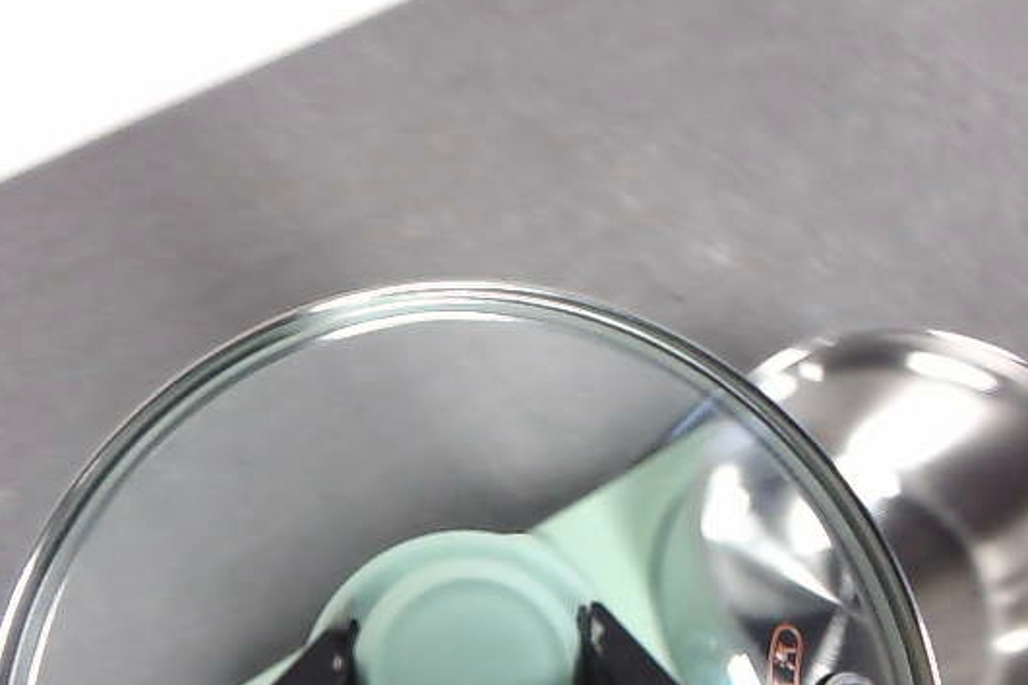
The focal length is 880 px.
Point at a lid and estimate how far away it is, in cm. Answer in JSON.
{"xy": [444, 465], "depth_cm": 45.2}
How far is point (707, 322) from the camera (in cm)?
48.5
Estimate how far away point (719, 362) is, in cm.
16.9
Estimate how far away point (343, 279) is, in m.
0.504
